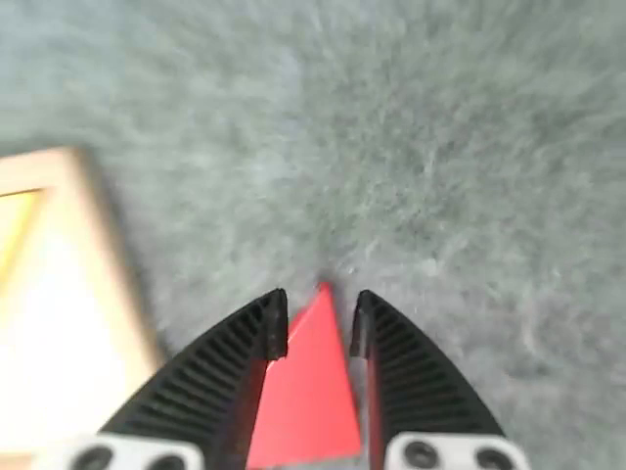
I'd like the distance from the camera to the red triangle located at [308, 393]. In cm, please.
I'd estimate 15.7 cm.
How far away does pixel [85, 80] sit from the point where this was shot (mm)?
Pixel [85, 80] sits about 129 mm away.
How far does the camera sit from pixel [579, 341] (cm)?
15.1 cm from the camera.
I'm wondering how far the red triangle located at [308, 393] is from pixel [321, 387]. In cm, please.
About 0.5 cm, straight-line.
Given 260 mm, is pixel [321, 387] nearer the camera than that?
yes
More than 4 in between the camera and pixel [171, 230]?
yes
